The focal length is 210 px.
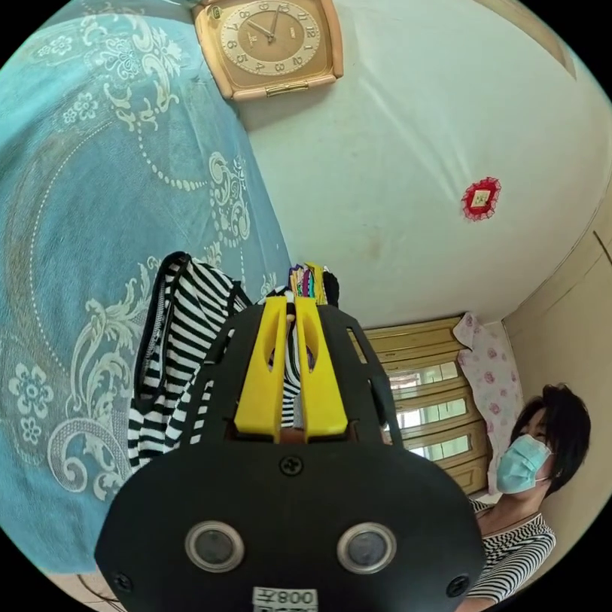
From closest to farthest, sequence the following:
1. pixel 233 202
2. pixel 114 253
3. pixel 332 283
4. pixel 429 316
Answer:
1. pixel 114 253
2. pixel 233 202
3. pixel 332 283
4. pixel 429 316

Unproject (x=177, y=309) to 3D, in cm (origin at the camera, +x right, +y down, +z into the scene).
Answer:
(-19.0, 0.6, 27.7)

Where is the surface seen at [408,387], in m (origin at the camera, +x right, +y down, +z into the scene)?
(1.155, 0.900, 2.118)

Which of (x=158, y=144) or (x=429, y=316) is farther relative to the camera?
(x=429, y=316)

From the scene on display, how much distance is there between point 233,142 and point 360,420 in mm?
788

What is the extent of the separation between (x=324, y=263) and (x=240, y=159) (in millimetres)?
943

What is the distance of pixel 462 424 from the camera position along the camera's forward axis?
5.867 ft

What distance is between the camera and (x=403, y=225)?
117.1 centimetres

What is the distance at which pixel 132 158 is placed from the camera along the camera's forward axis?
19.1 centimetres

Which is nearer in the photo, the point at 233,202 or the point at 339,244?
the point at 233,202

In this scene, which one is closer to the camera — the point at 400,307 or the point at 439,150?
the point at 439,150

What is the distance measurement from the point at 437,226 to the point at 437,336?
5.231ft

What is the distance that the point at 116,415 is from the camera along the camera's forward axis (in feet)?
0.514

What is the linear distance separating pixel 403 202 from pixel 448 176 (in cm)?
30.1

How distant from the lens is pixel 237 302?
0.511m

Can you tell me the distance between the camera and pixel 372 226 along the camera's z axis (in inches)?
46.59

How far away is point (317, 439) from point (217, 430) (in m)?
0.033

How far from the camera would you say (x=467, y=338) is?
6.992 feet

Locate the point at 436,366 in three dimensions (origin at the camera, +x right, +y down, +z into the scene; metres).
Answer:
(1.532, 0.692, 2.146)

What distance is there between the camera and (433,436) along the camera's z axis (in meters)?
1.814

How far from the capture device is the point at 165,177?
0.271m

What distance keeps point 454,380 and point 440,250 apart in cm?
160.3

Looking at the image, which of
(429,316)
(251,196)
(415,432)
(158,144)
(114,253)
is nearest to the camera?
(114,253)
